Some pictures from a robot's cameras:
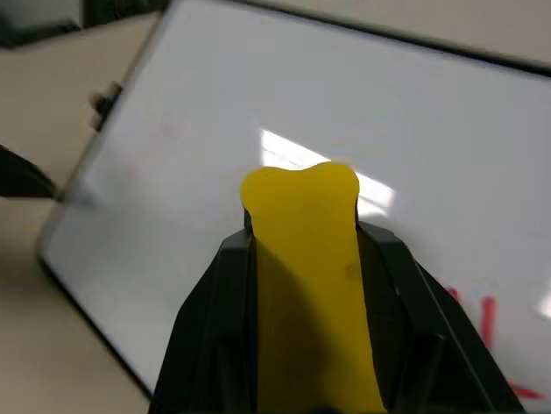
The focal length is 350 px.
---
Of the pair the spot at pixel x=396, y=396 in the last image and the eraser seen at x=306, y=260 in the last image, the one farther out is the eraser seen at x=306, y=260 in the last image.
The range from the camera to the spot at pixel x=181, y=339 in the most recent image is 0.063 m.
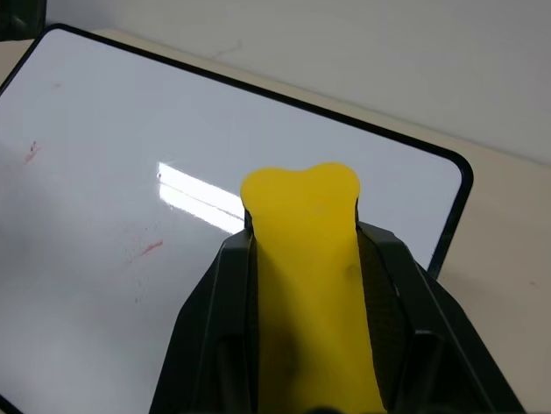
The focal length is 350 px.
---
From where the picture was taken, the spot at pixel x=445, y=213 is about 0.148 m away.
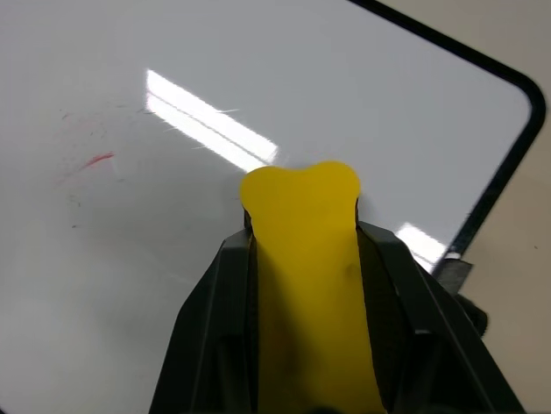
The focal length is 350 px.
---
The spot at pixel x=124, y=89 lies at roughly 0.129 m from the camera.
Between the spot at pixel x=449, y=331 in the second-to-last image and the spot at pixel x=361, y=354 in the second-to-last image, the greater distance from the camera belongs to the spot at pixel x=361, y=354 in the second-to-last image.
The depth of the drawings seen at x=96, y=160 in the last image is 0.126 m.
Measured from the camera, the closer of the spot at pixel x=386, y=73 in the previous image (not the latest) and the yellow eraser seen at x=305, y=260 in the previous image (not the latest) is the yellow eraser seen at x=305, y=260 in the previous image (not the latest).
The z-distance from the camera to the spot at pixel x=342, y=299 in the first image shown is 0.088 m.
